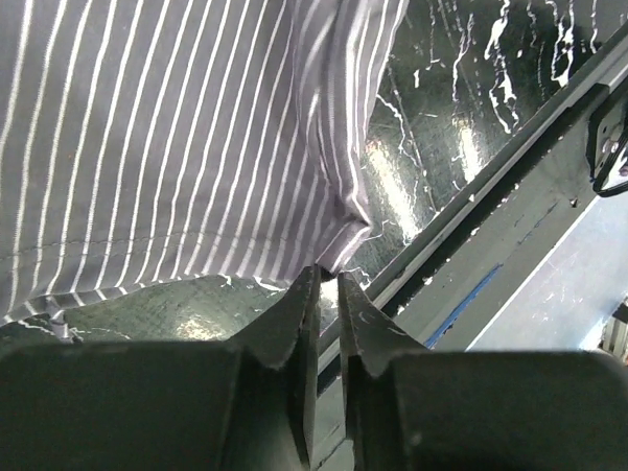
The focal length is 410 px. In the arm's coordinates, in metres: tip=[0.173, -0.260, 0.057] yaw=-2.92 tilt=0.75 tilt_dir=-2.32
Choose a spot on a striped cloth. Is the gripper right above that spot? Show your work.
Striped cloth: pixel (186, 108)
Spot straight below the gripper: (272, 232)
Offset right in the image: about -0.028 m
Offset up in the image: about 0.057 m
Image right, in the arm's axes = (cos(yaw), sin(yaw)) = (cos(-2.92), sin(-2.92)) = (-0.976, -0.220)
Image up, in the arm's axes = (-sin(yaw), cos(yaw)) = (0.220, -0.976)
Move = offset right * image right + offset up * image up = -0.028 * (-0.976, -0.220) + 0.057 * (0.220, -0.976) = (0.040, -0.049) m
Goal = tip + move = (0.173, -0.260) + (0.040, -0.049) = (0.213, -0.309) m
Distance to move = sqrt(0.040^2 + (-0.049)^2) = 0.063 m
Lined up (within 0.02 m)? 0.063 >= 0.02, so no
